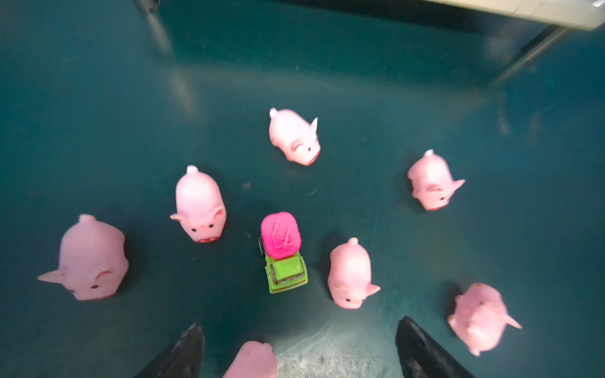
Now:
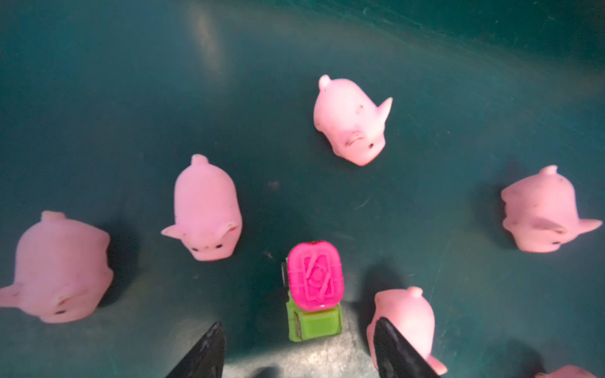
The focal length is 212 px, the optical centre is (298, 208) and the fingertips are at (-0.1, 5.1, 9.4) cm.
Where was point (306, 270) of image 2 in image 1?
[273, 230]
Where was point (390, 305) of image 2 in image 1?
[338, 253]
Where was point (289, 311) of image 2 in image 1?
[267, 269]
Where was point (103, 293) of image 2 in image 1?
[123, 276]
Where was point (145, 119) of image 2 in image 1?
[146, 149]
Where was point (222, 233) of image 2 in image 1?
[213, 215]
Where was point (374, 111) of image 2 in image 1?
[307, 127]
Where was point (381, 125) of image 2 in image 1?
[314, 135]
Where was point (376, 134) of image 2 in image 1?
[311, 141]
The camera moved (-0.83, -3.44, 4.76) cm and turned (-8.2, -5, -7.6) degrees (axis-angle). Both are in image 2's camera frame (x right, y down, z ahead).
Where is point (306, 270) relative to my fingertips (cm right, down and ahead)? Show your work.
Same point in image 1: (273, 230)
Lens distortion: small
Corrected for the turn = (273, 230) rotated by (8.2, 5, 7.6) degrees = (291, 197)
Parallax in y = 197 − 270 = -73 px
Pixels from centre = 197 − 208 = -11 px
Depth = (focal length × move down − pixels from centre × move ahead) ÷ parallax = (212 × (-3.44) − (-11) × 4.76) ÷ (-73) = (-729.28 − (-52.36)) ÷ (-73) = -676.92 ÷ (-73) = 9.3 cm
Right of the camera ≈ 0.4 cm
Down from the camera ≈ 2.5 cm
From the fingertips = (right, down, depth) − fingertips = (0.4, 2.5, 9.3) − (-0.1, 5.1, 9.4) = (0.5, -2.6, -0.1) cm
If I closed now, would that point be between the fingertips? no
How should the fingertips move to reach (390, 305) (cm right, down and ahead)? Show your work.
Same point in image 1: (338, 253)
Lens distortion: small
Corrected for the turn = (338, 253) rotated by (8.2, 5, 7.6) degrees = (352, 229)
Parallax in y = 229 − 305 = -76 px
Pixels from centre = 229 − 208 = 21 px
Depth = (focal length × move down − pixels from centre × move ahead) ÷ parallax = (212 × (-3.44) − 21 × 4.76) ÷ (-76) = (-729.28 − 99.96) ÷ (-76) = -829.24 ÷ (-76) = 10.9 cm
Right of the camera ≈ 4.8 cm
Down from the camera ≈ 4.6 cm
From the fingertips = (right, down, depth) − fingertips = (4.8, 4.6, 10.9) − (-0.1, 5.1, 9.4) = (4.9, -0.5, 1.5) cm
If I closed now, would that point be between the fingertips? maybe
